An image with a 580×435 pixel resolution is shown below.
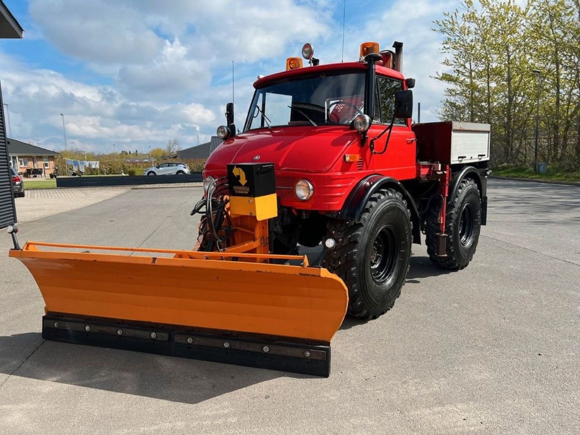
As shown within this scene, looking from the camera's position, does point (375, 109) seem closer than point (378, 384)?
No

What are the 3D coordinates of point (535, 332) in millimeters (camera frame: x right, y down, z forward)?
(2258, 1055, 3869)

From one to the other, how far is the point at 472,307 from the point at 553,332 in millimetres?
800

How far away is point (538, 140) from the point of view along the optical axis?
2523 cm

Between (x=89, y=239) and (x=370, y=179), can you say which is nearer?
(x=370, y=179)

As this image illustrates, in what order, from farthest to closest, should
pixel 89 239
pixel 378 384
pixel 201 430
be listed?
pixel 89 239 > pixel 378 384 > pixel 201 430

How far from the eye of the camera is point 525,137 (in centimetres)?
2622

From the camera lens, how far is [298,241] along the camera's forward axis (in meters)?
4.45

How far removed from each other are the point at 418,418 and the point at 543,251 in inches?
211

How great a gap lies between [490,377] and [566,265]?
3810 mm

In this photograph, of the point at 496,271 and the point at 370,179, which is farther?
the point at 496,271

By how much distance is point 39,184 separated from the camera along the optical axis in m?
31.8

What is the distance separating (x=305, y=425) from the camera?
8.61 feet

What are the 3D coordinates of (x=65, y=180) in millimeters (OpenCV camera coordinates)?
(-14192, -2334, 26625)

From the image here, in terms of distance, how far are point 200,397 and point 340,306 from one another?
1160 millimetres

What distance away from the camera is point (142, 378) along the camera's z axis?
3191mm

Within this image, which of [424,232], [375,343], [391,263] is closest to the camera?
[375,343]

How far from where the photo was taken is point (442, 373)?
10.5 feet

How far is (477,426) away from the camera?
258 centimetres

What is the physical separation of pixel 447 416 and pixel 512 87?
28.3m

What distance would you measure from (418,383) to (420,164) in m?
2.82

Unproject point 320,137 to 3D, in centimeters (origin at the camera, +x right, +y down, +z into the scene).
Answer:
(27, -73, 383)

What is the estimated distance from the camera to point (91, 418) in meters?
2.72
